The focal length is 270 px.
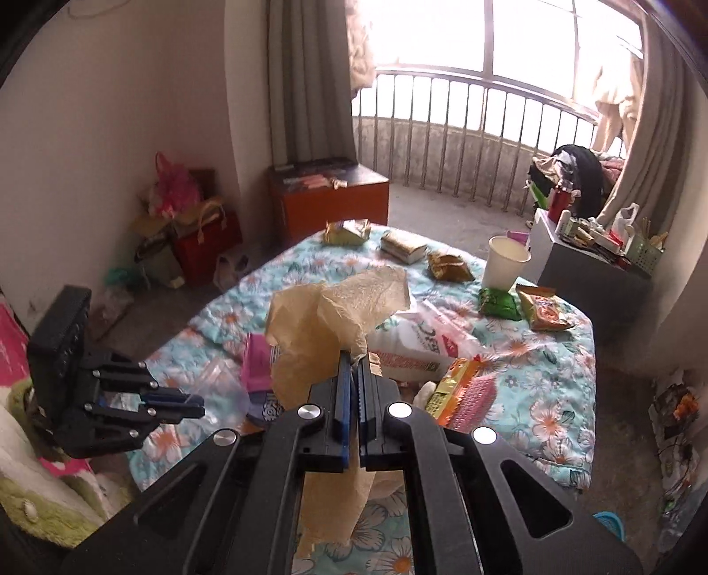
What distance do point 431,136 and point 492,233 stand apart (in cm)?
97.3

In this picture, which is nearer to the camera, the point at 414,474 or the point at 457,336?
the point at 414,474

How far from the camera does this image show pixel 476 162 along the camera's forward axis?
1.872 m

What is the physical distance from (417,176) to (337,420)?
96.12 inches

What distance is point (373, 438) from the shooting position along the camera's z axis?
0.241ft

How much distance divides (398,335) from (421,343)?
28 mm

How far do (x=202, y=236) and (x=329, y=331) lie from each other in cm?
124.6

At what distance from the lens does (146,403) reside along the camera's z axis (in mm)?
170

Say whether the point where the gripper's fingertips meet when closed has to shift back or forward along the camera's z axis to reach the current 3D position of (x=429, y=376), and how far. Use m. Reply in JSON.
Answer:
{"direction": "forward", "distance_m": 0.129}

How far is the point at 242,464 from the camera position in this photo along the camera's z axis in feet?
0.206

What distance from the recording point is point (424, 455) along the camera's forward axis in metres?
0.060

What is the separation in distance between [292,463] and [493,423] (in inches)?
10.84

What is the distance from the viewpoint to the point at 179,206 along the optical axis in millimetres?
1098

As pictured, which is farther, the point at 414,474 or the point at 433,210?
the point at 433,210

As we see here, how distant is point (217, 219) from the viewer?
1175 mm

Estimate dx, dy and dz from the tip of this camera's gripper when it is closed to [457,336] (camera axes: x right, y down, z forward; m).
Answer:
(0.109, 0.009, 0.136)

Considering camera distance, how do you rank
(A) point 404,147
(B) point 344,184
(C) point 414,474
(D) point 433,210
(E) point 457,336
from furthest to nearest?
(A) point 404,147, (D) point 433,210, (B) point 344,184, (E) point 457,336, (C) point 414,474

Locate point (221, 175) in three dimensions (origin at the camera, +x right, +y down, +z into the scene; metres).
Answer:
(-0.655, -0.591, 1.175)

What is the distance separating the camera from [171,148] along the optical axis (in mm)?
1132

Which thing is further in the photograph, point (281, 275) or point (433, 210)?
point (433, 210)

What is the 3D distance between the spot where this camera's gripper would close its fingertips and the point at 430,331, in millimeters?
156

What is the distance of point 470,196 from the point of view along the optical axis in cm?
207.9

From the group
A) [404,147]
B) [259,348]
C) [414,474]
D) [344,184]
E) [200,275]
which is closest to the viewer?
[414,474]

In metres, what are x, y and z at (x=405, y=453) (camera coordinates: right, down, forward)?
(0.016, 0.046, 0.067)

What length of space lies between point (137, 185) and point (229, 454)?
1.654 m

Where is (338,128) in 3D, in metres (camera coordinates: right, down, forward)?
(-0.068, -0.854, 1.227)

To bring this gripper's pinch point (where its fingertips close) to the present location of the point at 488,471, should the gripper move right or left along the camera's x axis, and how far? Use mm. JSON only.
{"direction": "right", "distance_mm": 34}
